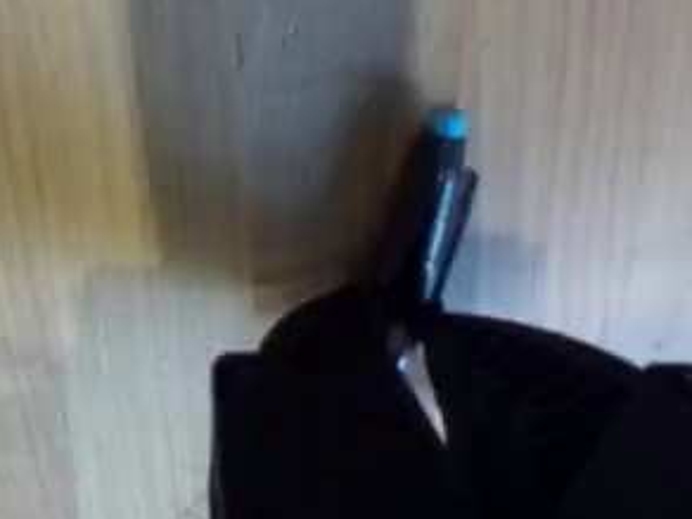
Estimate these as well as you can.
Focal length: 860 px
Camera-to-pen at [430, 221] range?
20.8 cm
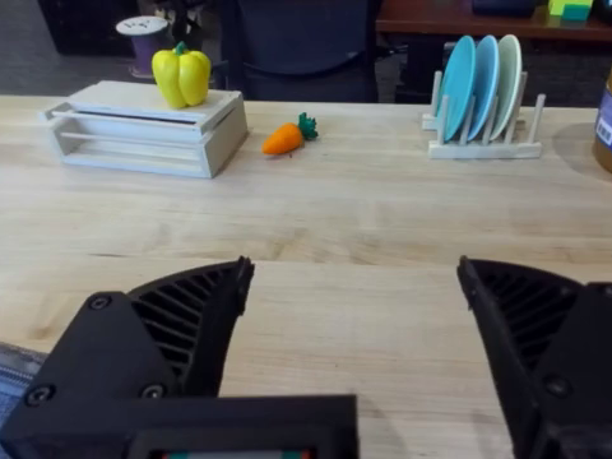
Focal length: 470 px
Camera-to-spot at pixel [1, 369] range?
23.7 cm
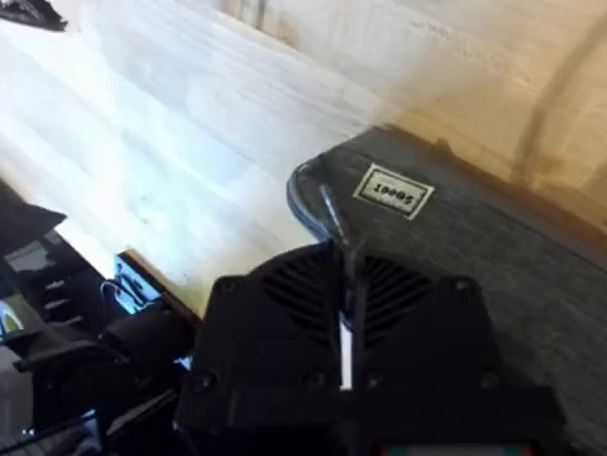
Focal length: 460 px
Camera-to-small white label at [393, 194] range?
22.7 cm
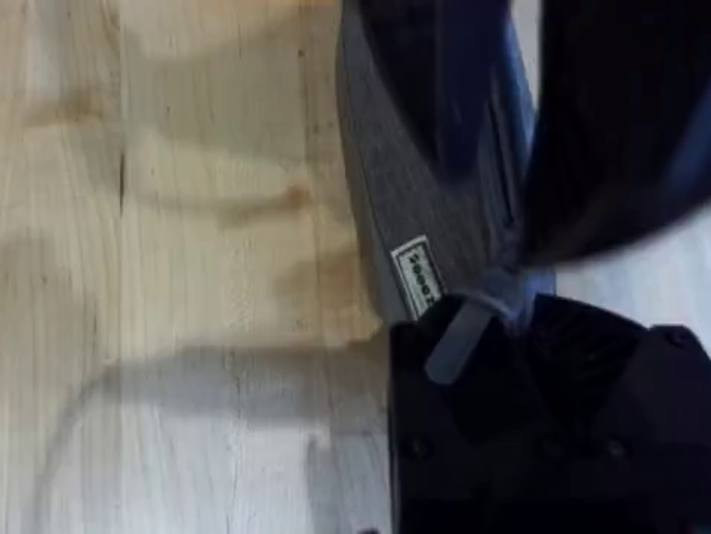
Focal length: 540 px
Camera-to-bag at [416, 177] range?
20.8 cm
